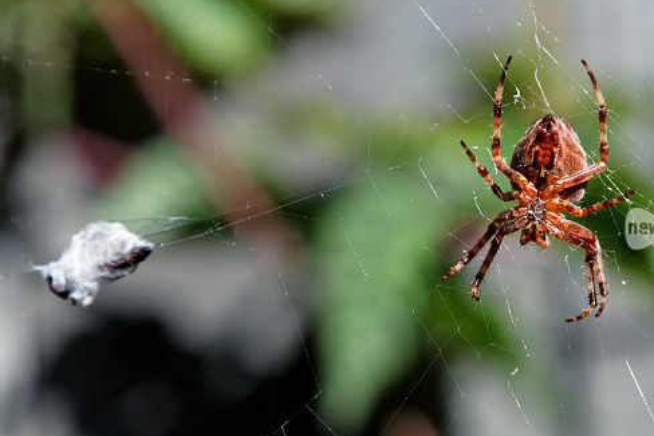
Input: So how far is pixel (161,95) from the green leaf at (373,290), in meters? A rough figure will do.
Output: 0.07 m.
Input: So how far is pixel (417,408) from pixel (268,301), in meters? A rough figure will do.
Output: 0.05 m.
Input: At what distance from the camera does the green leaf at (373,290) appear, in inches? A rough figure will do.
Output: 7 in.
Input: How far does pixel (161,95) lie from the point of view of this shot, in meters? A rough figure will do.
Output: 0.22 m.
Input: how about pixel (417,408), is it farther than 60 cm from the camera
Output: No.
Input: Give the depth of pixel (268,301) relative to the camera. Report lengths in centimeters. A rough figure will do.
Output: 26 cm.
